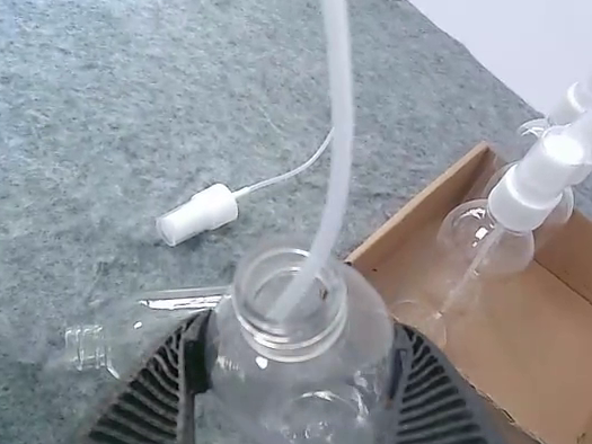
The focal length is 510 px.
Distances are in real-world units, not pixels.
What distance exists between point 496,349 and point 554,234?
89mm

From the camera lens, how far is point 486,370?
0.942ft

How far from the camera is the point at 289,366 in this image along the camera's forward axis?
109mm

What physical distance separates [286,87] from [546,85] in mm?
242

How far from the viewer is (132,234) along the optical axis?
28.1cm

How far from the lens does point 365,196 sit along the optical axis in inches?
13.52

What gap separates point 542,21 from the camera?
439 millimetres

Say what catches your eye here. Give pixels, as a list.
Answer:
- clear round plastic bottle [298, 413]
- thin translucent dip tube [332, 130]

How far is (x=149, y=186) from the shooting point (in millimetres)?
305

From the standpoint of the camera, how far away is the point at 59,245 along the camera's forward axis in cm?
27.0

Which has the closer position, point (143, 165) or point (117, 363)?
point (117, 363)

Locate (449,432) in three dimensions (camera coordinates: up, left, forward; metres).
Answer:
(-0.037, -0.027, 0.087)

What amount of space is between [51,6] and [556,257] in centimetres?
40.3

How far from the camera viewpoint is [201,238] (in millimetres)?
290

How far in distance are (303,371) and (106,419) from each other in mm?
40

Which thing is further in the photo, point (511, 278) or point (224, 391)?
point (511, 278)

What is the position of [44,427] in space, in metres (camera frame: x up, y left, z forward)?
(-0.087, 0.106, 0.218)

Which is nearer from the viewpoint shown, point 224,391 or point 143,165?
point 224,391
